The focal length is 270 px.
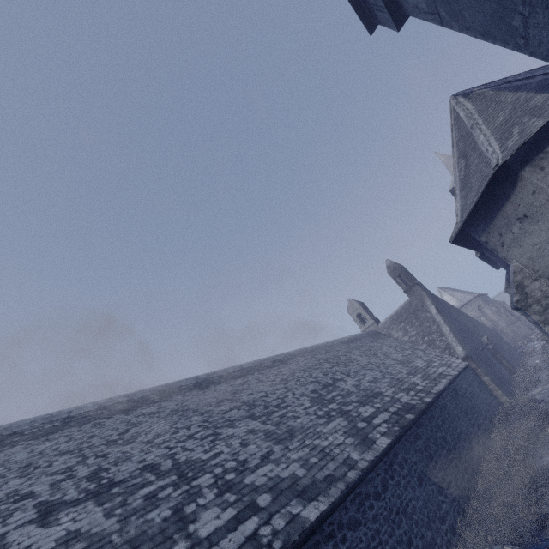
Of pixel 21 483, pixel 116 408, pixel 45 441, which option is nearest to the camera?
pixel 21 483

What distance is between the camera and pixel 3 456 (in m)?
7.45

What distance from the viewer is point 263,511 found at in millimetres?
5578

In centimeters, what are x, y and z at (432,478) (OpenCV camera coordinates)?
(476, 613, 826)

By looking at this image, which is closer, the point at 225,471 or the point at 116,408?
the point at 225,471

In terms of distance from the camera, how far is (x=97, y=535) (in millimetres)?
4996

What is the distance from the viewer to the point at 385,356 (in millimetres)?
17656

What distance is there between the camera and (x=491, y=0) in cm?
682

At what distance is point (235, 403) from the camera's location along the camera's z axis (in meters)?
11.0

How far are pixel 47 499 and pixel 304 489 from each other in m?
5.54

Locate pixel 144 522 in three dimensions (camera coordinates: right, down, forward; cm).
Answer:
(-250, 477, 527)

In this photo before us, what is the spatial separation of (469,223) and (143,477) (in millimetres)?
13651

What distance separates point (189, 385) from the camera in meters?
12.8

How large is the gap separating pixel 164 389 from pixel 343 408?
304 inches

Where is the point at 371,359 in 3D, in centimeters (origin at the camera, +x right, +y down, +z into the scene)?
(592, 523, 1683)

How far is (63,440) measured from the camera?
27.2 feet

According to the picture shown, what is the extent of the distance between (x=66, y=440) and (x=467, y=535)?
1120 cm

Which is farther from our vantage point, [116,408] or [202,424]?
[116,408]

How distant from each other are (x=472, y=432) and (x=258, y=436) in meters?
9.31

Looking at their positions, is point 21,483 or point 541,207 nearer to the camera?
point 21,483

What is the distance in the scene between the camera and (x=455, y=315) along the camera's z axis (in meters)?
23.7

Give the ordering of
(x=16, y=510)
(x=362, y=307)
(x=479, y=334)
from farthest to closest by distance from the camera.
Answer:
1. (x=362, y=307)
2. (x=479, y=334)
3. (x=16, y=510)

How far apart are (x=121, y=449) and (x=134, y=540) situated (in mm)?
3403
